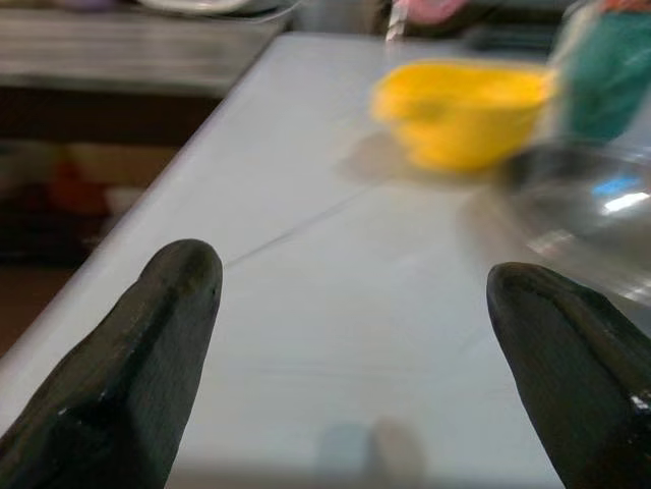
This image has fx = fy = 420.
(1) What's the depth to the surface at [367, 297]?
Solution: 18.3 centimetres
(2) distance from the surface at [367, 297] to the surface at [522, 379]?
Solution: 10.0 centimetres
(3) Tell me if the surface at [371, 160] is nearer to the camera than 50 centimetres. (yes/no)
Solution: yes
